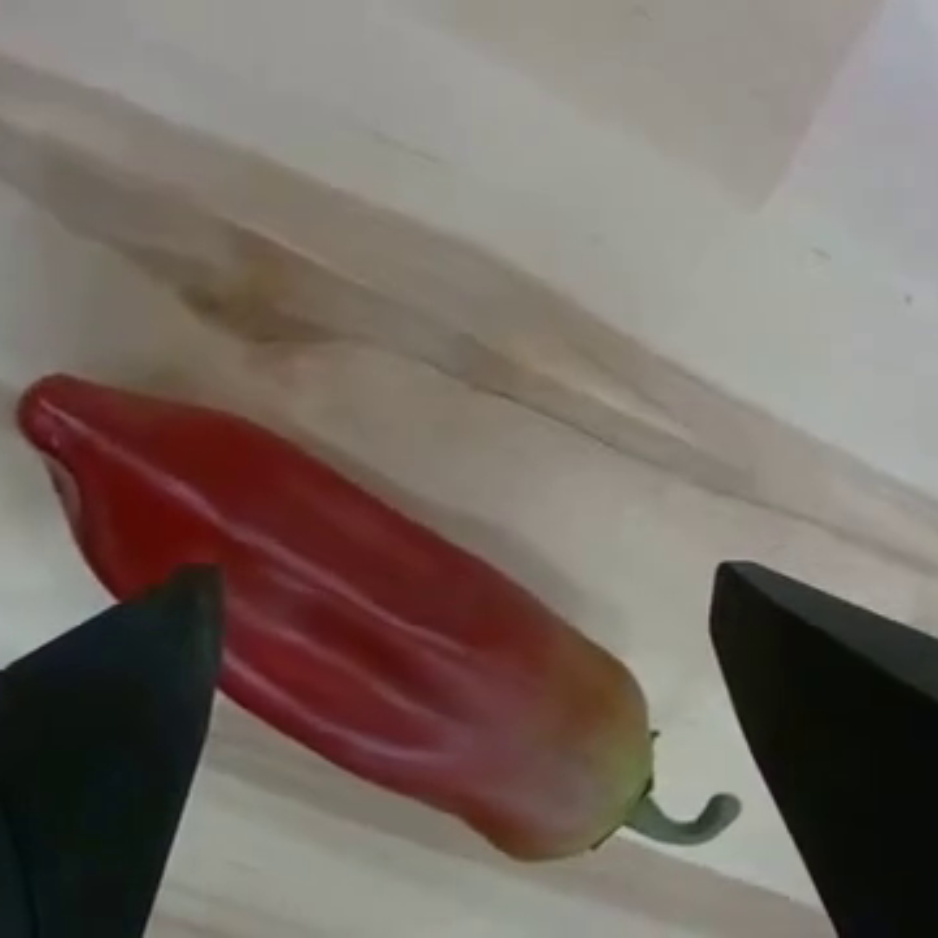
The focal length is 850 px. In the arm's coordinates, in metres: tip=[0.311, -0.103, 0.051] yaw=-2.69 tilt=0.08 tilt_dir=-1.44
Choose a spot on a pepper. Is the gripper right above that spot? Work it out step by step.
Pepper: at (405, 663)
Where the gripper would land: (455, 473)
Gap right in the image ≈ -0.010 m
Gap up in the image ≈ -0.024 m
Image right, in the arm's axes = (cos(yaw), sin(yaw)) = (cos(-2.69), sin(-2.69)) = (-0.900, -0.436)
Image up, in the arm's axes = (-sin(yaw), cos(yaw)) = (0.436, -0.900)
Move = gap right * image right + gap up * image up = -0.010 * (-0.900, -0.436) + (-0.024) * (0.436, -0.900) = (-0.001, 0.026) m
Target = tip + move = (0.311, -0.103) + (-0.001, 0.026) = (0.310, -0.077) m
Distance to move = sqrt((-0.001)^2 + 0.026^2) = 0.026 m
Lined up (within 0.02 m)? 0.026 >= 0.02, so no
